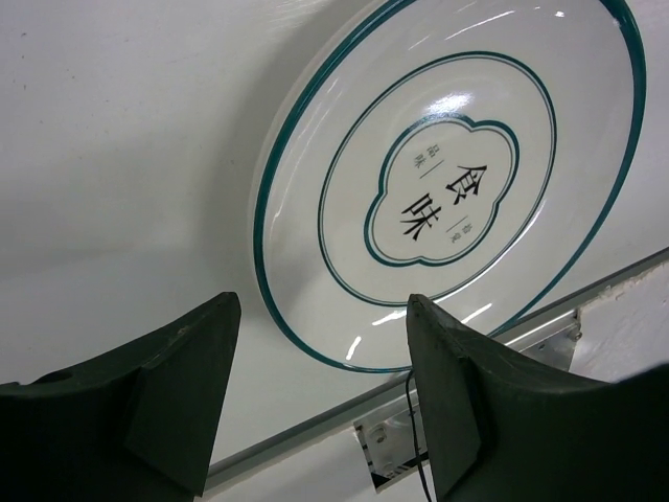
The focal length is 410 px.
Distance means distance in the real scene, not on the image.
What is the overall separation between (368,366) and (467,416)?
174 mm

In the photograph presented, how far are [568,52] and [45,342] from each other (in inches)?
9.91

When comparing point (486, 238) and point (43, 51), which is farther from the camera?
point (486, 238)

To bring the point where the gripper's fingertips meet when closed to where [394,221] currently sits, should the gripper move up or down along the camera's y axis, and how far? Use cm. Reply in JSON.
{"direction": "up", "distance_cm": 3.3}

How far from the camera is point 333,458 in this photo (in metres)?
0.30

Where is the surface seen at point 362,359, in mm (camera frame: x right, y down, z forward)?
(15, 62, 247)

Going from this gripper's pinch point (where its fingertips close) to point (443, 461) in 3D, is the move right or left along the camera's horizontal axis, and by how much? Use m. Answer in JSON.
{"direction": "right", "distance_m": 0.032}

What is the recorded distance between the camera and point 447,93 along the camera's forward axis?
16.7cm

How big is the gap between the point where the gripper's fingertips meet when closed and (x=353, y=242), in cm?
5.1

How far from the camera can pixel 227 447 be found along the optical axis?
25.1cm

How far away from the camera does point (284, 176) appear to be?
0.539ft

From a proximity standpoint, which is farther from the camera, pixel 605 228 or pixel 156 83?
pixel 605 228

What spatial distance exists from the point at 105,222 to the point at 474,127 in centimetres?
15.6

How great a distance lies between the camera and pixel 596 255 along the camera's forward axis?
0.29 m

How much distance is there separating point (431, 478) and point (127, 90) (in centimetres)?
38.8

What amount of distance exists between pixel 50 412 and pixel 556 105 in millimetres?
216

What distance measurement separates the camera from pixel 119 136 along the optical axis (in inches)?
5.30

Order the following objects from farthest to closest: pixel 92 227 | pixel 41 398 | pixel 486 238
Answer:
pixel 486 238 > pixel 92 227 > pixel 41 398

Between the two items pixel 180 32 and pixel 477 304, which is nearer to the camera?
pixel 180 32

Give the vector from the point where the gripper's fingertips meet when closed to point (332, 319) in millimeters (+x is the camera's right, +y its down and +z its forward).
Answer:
(4, 17, 69)

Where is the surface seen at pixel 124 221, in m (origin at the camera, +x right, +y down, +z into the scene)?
(-0.079, -0.013, 0.150)

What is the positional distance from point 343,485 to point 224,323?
0.845 ft

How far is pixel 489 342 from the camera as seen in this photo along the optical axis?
0.318 feet

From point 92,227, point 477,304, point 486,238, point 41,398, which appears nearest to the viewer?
point 41,398

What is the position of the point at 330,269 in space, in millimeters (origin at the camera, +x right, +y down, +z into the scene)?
(-3, 6, 198)

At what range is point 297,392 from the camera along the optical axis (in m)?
0.25

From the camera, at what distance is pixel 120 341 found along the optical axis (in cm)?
17.8
